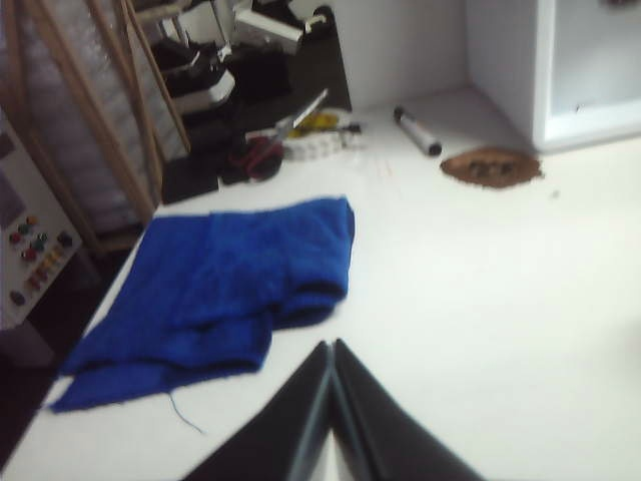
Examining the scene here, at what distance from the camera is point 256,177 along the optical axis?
58.3cm

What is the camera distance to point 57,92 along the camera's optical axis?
1.929m

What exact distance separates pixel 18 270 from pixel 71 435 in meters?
1.624

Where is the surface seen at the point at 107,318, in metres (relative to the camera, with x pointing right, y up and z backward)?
(-0.201, -0.069, -0.414)

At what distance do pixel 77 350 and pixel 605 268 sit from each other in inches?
16.76

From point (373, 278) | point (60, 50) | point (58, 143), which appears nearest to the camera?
point (373, 278)

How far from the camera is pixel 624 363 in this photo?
26.8 centimetres

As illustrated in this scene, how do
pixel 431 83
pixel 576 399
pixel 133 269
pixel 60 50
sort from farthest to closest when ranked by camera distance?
1. pixel 60 50
2. pixel 431 83
3. pixel 133 269
4. pixel 576 399

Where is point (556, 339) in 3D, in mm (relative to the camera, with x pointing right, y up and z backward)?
(145, -62, -292)

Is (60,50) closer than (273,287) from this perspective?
No

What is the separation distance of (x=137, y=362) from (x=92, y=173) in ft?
6.909

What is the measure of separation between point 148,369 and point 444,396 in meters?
0.214

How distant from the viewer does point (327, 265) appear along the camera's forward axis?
0.341 m

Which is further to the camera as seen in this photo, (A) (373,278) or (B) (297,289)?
(A) (373,278)

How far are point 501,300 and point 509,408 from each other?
0.088 metres

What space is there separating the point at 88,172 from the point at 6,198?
55.2cm

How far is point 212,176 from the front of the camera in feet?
2.004

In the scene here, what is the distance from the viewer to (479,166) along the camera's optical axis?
1.595ft

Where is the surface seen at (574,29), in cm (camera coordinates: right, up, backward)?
(23.4, 20.3, -43.6)

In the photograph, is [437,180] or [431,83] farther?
[431,83]

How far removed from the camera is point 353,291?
0.373 m

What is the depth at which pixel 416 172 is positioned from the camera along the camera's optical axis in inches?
20.10

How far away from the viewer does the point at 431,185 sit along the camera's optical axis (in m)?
0.478
